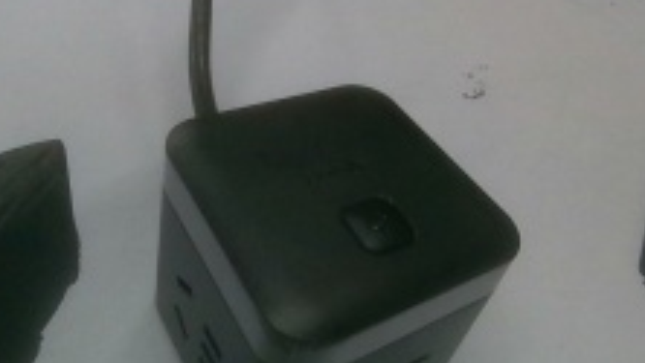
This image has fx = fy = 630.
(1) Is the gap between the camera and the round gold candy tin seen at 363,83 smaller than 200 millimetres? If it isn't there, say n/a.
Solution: n/a
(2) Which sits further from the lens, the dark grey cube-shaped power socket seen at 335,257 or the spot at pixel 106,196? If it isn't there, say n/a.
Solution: the spot at pixel 106,196
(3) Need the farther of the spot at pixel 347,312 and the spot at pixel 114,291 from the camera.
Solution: the spot at pixel 114,291
